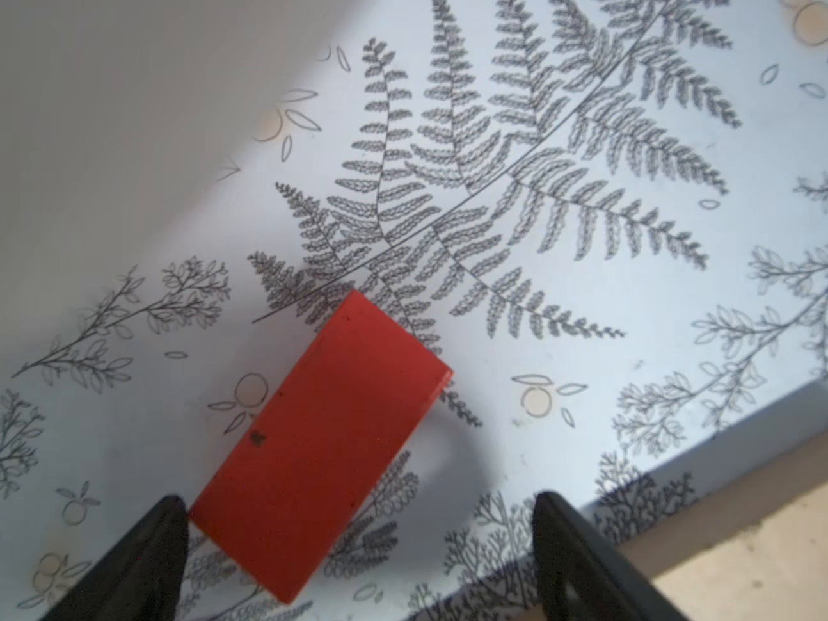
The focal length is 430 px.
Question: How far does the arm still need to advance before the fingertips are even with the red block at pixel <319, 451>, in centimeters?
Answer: 0.6 cm

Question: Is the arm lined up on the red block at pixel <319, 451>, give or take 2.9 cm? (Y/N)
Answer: Y

